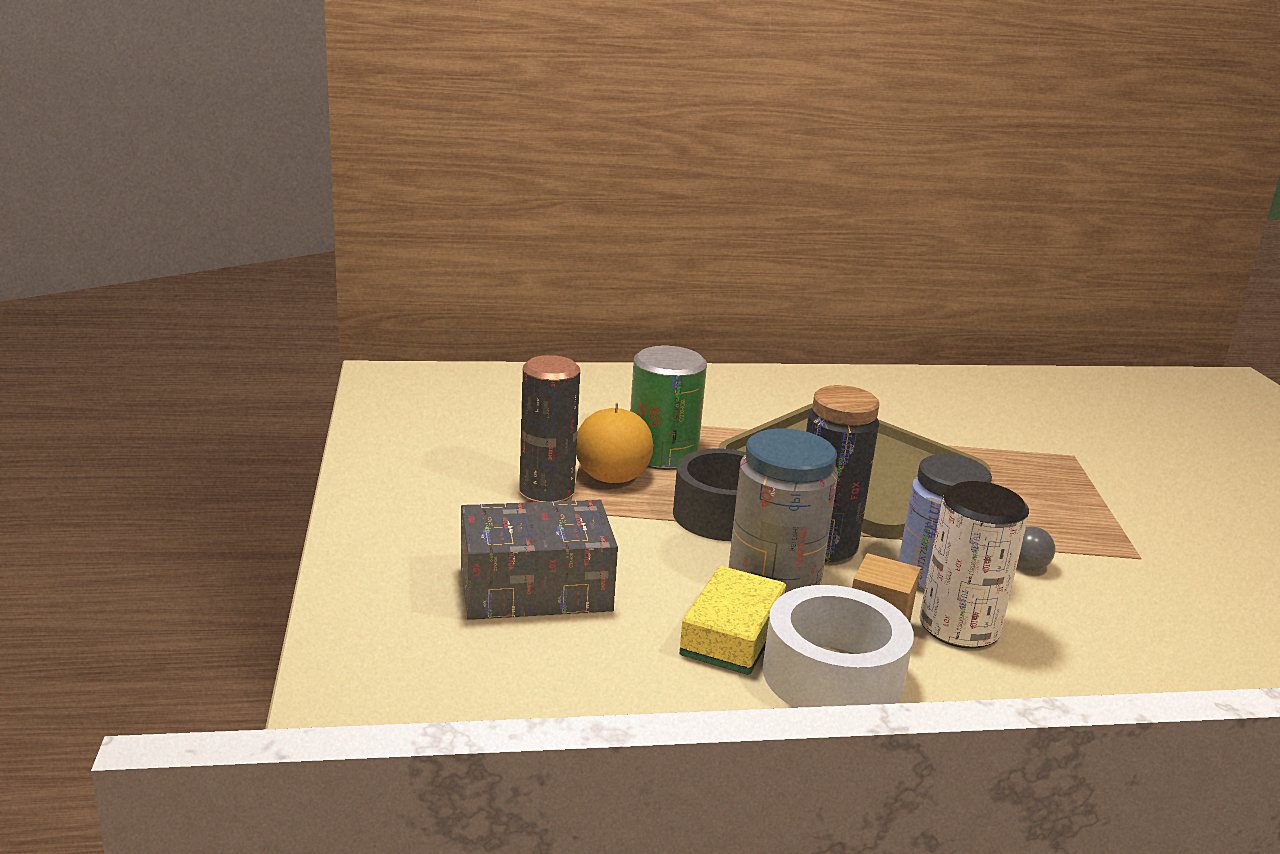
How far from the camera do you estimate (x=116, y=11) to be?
3.709 m

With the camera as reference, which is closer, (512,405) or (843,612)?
(843,612)

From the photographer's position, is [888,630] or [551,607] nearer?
[888,630]

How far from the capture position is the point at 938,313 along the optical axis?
1.578 metres

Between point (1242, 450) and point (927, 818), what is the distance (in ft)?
3.302

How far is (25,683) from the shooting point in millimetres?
2087

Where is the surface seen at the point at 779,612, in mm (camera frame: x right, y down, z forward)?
(106, 140, 894)

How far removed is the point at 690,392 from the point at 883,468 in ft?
0.747

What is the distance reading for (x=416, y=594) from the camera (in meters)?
0.969

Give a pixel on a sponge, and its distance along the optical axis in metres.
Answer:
[730, 620], 0.904 metres

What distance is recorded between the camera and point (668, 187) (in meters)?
1.451

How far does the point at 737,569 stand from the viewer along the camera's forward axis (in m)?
1.003

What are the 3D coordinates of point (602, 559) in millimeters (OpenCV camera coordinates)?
(-30, 106, 941)

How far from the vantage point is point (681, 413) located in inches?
46.26

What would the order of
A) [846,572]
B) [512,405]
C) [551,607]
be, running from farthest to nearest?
1. [512,405]
2. [846,572]
3. [551,607]

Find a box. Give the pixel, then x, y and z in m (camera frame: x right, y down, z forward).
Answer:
(537, 559), at (-0.081, 0.104, 0.929)

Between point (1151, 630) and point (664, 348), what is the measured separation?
1.718ft

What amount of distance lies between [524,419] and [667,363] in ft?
0.542

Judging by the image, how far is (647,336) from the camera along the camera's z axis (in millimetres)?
1530
